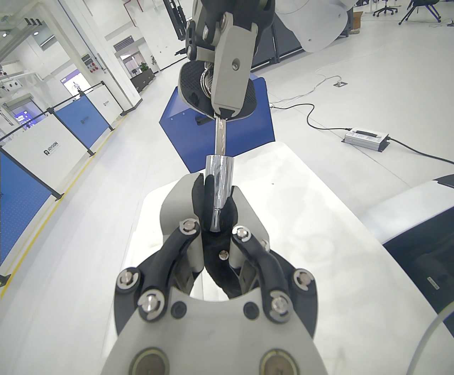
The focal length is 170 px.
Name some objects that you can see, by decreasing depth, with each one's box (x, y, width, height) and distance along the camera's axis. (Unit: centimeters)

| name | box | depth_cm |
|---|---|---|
| white partition panel | [87, 85, 36, 40] | 469.4 |
| blue partition panel | [56, 96, 53, 51] | 381.4 |
| cardboard box | [353, 11, 10, 18] | 306.1 |
| white partition panel | [3, 116, 84, 73] | 282.5 |
| silver power adapter | [342, 127, 47, 25] | 118.0 |
| blue partition panel | [160, 77, 115, 96] | 68.8 |

